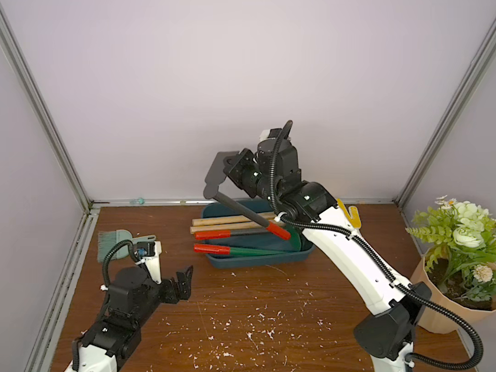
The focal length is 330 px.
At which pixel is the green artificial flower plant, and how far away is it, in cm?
(466, 248), 73.3 cm
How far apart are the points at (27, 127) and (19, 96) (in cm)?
10.0
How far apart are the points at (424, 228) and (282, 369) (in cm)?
48.5
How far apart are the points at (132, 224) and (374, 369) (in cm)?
85.6
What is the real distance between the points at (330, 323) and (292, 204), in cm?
51.7
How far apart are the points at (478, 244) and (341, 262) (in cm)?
41.0
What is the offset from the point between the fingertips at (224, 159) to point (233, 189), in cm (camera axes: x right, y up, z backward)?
1.9, -7.4, 3.7
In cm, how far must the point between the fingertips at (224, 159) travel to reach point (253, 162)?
10.7
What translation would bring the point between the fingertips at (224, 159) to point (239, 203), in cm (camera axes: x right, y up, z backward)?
3.8, -9.6, -7.0
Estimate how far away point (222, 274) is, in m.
1.040
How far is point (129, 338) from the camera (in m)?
0.590
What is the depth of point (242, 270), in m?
1.044
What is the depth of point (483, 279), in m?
0.806
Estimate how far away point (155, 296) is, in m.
0.686
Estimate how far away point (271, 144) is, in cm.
56.8
